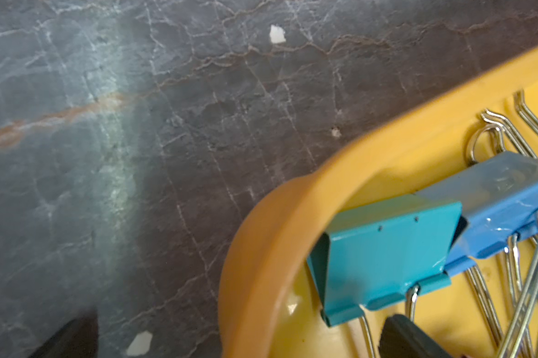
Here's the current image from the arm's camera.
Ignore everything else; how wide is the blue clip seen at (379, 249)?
0.051 m
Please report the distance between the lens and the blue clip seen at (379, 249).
0.098 m
